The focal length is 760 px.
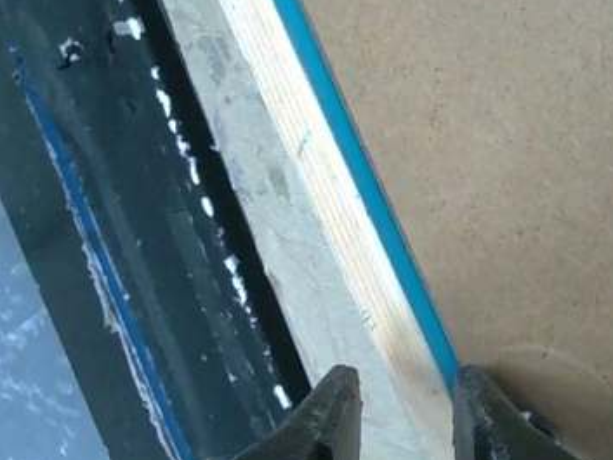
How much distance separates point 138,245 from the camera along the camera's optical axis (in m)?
0.243

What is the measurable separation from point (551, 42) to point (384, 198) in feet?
0.158

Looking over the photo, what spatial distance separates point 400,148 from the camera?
0.152 m

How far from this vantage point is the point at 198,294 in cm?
23.0

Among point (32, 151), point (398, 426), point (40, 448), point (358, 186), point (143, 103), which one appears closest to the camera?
point (358, 186)

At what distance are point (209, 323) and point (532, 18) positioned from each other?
14.0cm

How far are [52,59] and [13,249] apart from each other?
86 millimetres

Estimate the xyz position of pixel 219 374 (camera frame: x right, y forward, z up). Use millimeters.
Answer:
(-26, 233, -44)

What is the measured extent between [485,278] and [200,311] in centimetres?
11.0

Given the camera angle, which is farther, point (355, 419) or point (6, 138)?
point (6, 138)

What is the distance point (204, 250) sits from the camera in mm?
224

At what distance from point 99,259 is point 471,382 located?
0.532 feet

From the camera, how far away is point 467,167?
5.60 inches

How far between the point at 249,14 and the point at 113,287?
124mm

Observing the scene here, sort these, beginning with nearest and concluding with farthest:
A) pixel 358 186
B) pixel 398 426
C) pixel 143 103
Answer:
pixel 358 186
pixel 398 426
pixel 143 103

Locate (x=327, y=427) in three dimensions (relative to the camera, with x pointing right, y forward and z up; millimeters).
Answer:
(3, 105, -28)

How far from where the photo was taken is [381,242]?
15.4 cm

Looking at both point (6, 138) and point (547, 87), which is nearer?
point (547, 87)

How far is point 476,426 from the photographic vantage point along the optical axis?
4.20 inches

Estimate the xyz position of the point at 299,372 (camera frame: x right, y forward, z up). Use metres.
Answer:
(-0.002, 0.213, -0.040)

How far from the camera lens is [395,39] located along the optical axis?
14.6cm

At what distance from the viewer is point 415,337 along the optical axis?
154mm

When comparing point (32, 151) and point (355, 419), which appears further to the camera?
point (32, 151)
